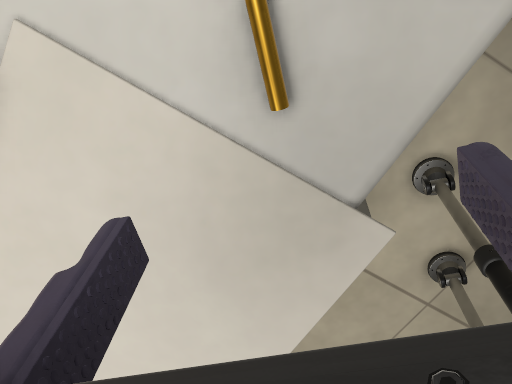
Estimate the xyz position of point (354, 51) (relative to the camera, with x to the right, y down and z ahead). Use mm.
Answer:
(58, -82, 261)

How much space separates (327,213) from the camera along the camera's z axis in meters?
0.31

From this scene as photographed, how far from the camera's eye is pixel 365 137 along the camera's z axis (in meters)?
0.28

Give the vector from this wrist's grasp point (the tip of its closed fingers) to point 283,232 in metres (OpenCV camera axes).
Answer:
(0.008, 0.023, 0.165)

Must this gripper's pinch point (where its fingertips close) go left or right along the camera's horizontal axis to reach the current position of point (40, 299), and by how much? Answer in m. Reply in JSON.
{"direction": "left", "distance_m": 0.070}

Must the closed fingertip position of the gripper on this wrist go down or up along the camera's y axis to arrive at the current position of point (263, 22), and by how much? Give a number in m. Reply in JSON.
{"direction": "up", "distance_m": 0.099}

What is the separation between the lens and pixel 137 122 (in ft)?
0.94

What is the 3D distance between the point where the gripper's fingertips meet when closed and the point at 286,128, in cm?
14.1

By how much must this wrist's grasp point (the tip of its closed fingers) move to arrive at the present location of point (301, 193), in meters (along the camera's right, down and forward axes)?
(0.020, -0.005, 0.150)

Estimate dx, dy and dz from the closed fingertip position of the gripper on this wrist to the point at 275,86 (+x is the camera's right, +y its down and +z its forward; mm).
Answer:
(0, -68, 109)

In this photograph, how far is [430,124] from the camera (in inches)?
40.56

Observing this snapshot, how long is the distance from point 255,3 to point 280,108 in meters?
0.06

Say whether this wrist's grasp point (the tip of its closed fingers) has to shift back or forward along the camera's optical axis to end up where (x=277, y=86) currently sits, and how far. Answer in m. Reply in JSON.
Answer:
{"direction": "forward", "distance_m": 0.109}

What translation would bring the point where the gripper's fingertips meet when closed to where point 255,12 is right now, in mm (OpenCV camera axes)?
(-12, -104, 92)

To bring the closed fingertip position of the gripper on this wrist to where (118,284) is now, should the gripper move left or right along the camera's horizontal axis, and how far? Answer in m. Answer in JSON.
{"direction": "left", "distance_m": 0.055}

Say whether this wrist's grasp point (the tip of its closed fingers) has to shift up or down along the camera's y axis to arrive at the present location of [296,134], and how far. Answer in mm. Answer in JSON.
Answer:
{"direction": "up", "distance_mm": 43}

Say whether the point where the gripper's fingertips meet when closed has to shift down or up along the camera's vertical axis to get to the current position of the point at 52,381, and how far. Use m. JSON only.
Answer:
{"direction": "down", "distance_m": 0.038}

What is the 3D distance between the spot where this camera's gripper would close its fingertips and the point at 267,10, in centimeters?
14.2
